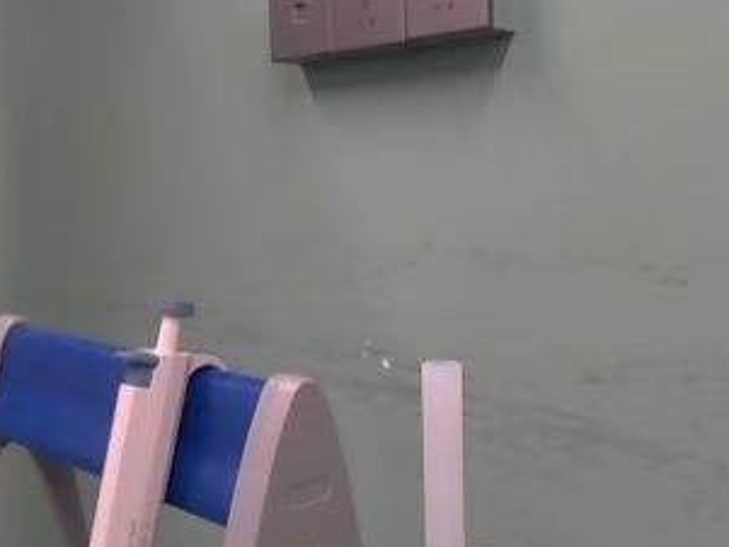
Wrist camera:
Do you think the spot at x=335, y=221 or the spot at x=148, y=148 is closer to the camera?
the spot at x=335, y=221
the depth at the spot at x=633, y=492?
731 mm
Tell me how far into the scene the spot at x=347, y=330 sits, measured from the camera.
926 mm
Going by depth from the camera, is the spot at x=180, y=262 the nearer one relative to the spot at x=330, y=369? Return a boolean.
false
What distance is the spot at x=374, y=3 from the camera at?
826 mm
